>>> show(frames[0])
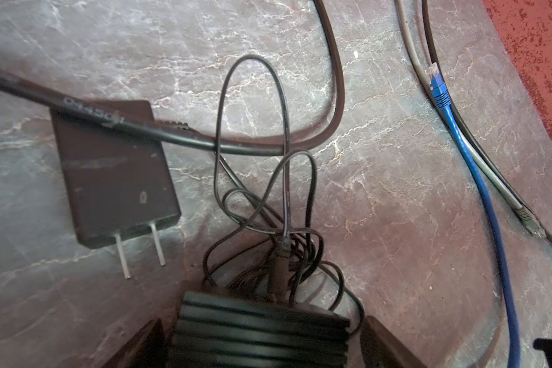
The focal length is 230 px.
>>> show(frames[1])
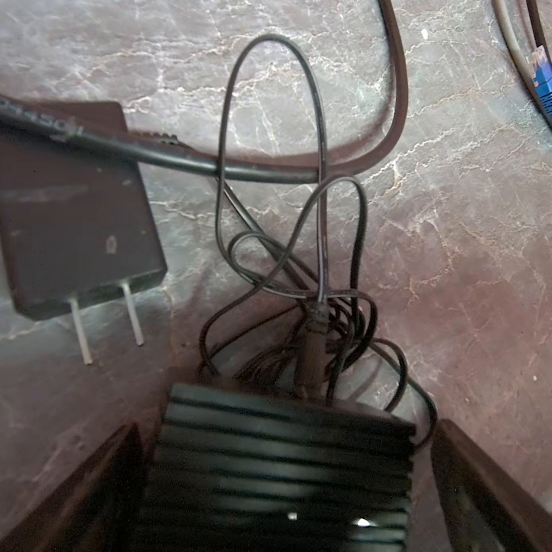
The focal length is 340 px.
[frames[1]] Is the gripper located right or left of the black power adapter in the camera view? Right
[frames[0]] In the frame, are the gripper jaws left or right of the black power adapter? Right
